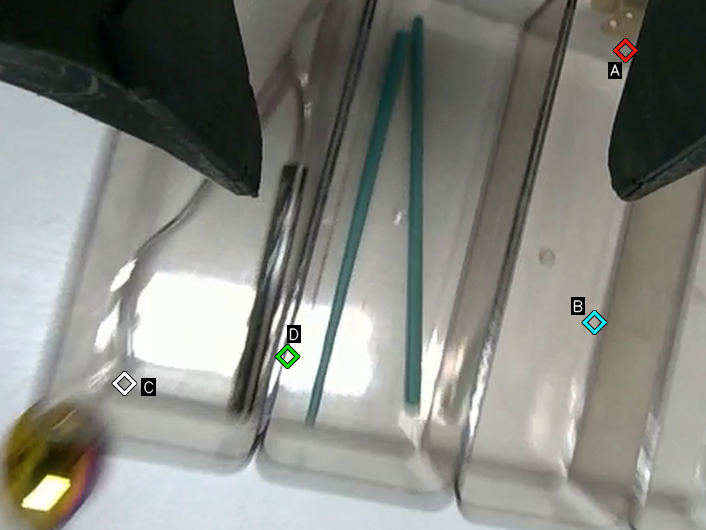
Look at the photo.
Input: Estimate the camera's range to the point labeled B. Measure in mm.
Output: 314
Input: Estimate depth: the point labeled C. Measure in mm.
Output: 292
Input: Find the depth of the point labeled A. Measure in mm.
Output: 298
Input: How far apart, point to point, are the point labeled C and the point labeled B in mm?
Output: 228
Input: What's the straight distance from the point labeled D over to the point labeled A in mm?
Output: 223
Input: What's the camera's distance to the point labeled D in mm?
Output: 300
